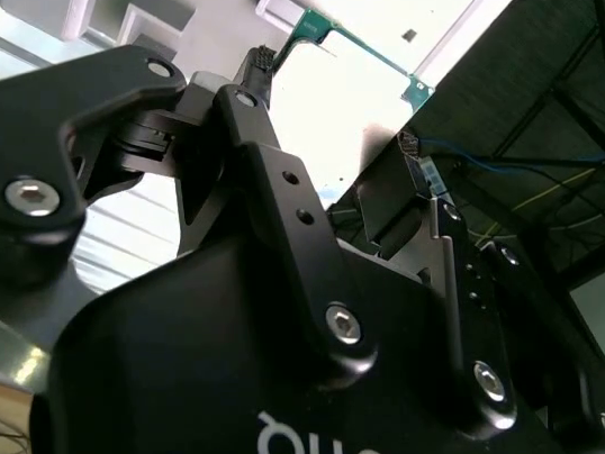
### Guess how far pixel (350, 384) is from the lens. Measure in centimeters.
7.0

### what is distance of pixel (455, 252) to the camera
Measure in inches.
4.2

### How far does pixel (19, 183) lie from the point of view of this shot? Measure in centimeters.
6.3

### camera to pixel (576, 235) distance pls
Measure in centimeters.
156.0

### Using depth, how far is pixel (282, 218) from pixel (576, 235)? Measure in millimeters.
1759

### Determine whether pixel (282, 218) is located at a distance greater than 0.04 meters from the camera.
yes

